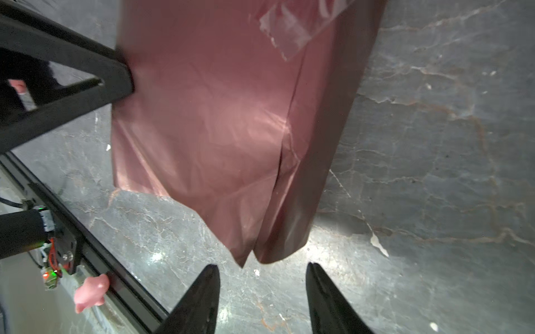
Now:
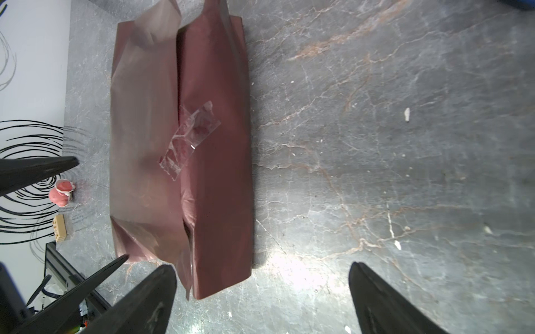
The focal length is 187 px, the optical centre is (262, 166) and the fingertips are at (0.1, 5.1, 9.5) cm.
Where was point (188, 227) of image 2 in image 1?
[283, 156]
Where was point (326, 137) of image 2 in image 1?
[505, 69]
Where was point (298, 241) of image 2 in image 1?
[392, 211]
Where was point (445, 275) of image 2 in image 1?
out of view
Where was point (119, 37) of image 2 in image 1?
out of view
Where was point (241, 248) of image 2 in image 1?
[312, 203]
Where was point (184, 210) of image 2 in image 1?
[291, 123]
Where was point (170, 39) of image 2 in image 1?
out of view
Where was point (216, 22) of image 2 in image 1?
out of view
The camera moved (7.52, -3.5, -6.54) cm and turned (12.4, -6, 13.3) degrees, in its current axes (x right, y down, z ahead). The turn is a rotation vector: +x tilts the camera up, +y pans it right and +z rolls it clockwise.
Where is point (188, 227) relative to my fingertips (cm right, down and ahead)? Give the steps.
In image 1: (283, 156)
Lens distortion: small
Without the rotation = (283, 156) rotated by (-12.4, 6, -13.3) degrees = (305, 190)
Shift in x = 305 - 188 = 117 px
Pixels from centre = 305 - 262 = 43 px
Depth = (focal length * move right - pixels from centre * move ahead) / shift = (187 * 7.52 - 43 * (-6.54)) / 117 = (1406.24 - (-281.22)) / 117 = 1687.46 / 117 = 14.4 cm
Right of the camera ~ -5.7 cm
Down from the camera ~ 4.4 cm
Offset = (right, down, depth) - fingertips = (-5.7, 4.4, 14.4) - (0.1, 5.1, 9.5) = (-5.8, -0.7, 4.9) cm
If I closed now, would that point be between the fingertips? no
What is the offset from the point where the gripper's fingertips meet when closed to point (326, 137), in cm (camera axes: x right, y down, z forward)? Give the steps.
In image 1: (505, 69)
Lens distortion: small
Without the rotation = (505, 69) rotated by (-12.4, 6, -13.3) degrees = (503, 52)
Shift in x = 503 - 326 = 177 px
Pixels from centre = 503 - 262 = 241 px
Depth = (focal length * move right - pixels from centre * move ahead) / shift = (187 * 7.52 - 241 * (-6.54)) / 177 = (1406.24 - (-1576.14)) / 177 = 2982.38 / 177 = 16.8 cm
Right of the camera ~ 5.8 cm
Down from the camera ~ -2.4 cm
Offset = (right, down, depth) - fingertips = (5.8, -2.4, 16.8) - (0.1, 5.1, 9.5) = (5.7, -7.5, 7.3) cm
If I closed now, would that point be between the fingertips? no
